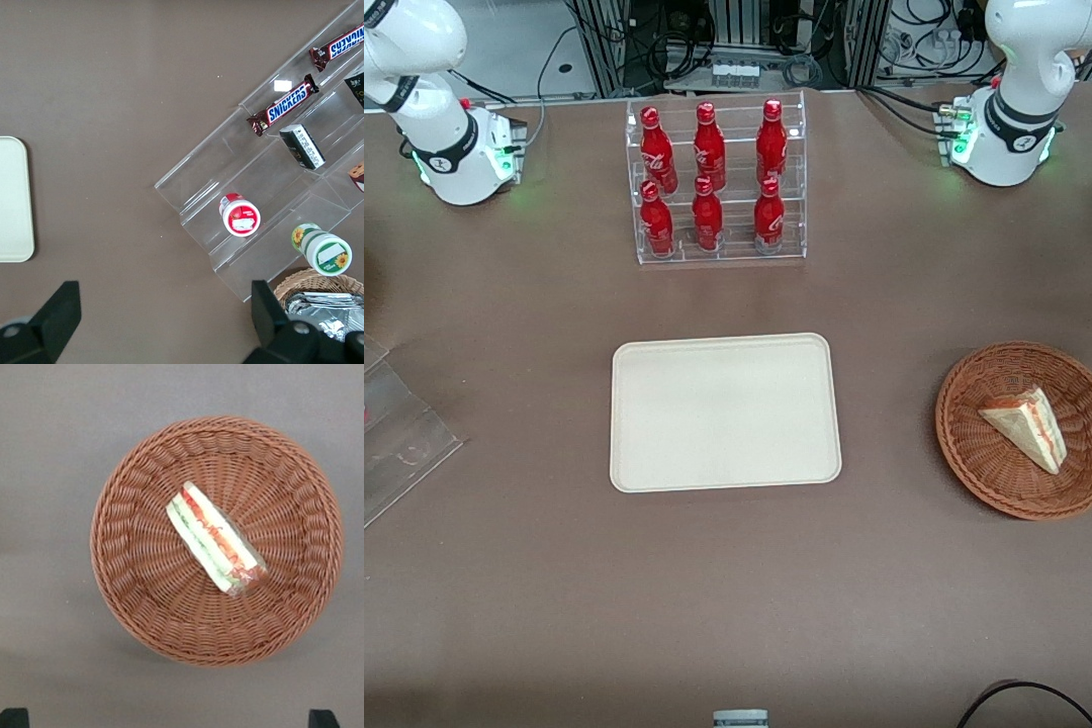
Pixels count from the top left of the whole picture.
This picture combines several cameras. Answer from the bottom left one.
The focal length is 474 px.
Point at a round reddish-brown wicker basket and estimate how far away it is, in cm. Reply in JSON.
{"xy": [138, 594], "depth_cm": 59.6}
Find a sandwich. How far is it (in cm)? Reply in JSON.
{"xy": [213, 541], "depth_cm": 50.4}
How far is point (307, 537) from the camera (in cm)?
58.3
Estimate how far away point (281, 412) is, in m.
0.578
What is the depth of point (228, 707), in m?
0.641
